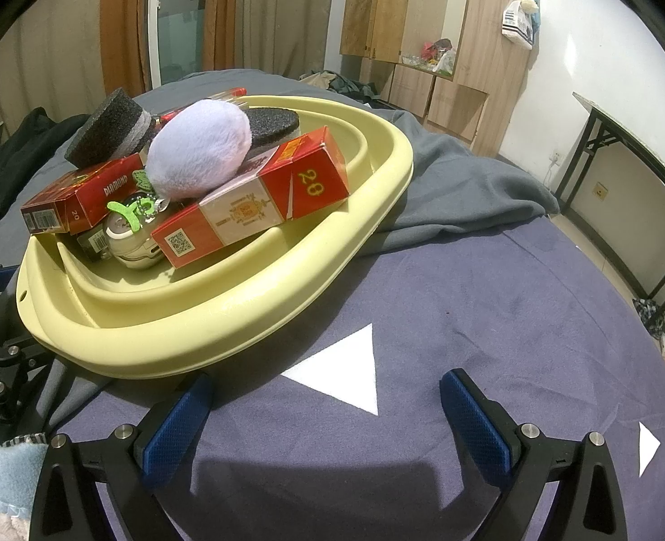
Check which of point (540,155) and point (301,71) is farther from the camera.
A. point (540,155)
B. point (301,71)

B

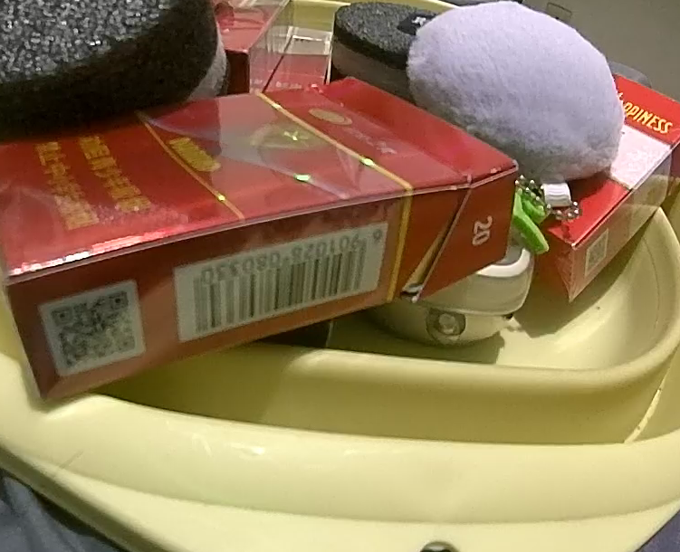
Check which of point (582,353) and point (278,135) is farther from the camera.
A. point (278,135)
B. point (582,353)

B

